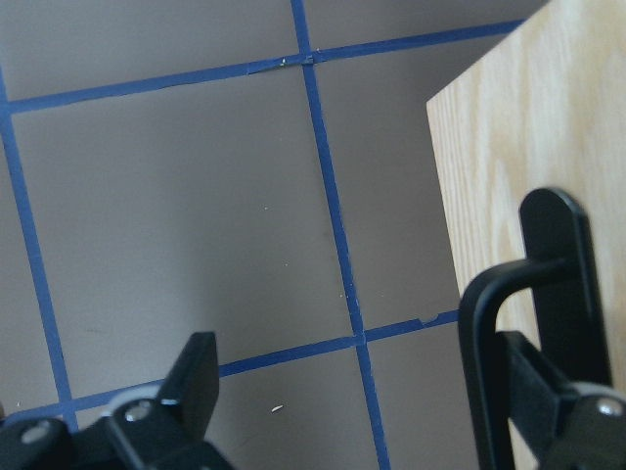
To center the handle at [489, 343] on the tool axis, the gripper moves 4 cm right and 1 cm up.
